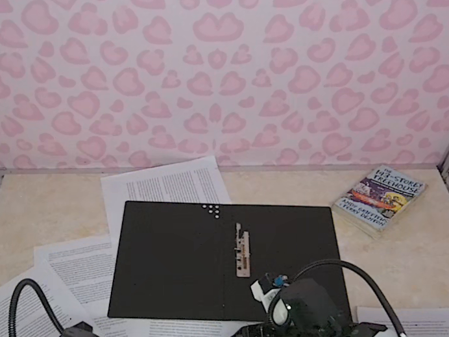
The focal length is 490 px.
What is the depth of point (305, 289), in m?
0.715
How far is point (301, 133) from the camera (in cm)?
119.3
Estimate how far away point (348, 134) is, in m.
1.195
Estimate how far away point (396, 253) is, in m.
1.073
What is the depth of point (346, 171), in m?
1.239
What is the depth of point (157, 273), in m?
1.032
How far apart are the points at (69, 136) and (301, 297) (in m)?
0.742
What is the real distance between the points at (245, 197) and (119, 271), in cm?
35.8
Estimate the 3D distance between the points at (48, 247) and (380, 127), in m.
0.836
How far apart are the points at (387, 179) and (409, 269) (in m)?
0.242
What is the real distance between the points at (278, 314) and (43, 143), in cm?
74.3
